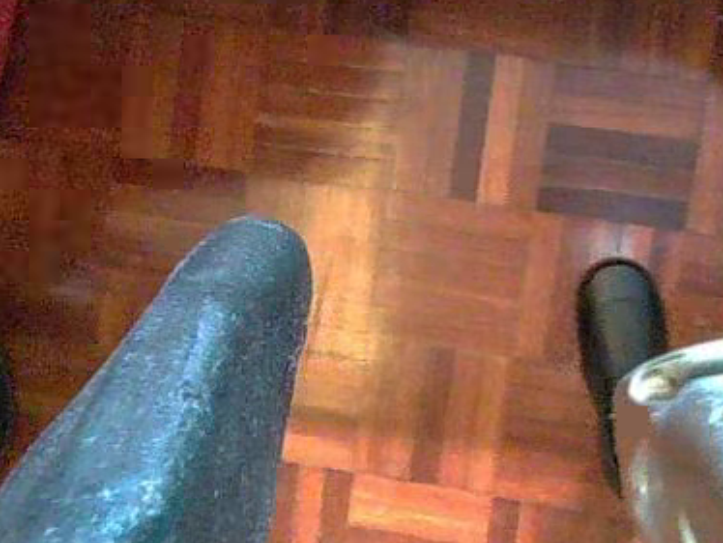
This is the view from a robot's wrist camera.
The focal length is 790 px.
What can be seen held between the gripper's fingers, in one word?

Nothing

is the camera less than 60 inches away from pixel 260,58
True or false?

True

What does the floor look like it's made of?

Wood, in parquet blocks

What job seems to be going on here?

No clear task can be made out, as the camera is just looking down at the floor.

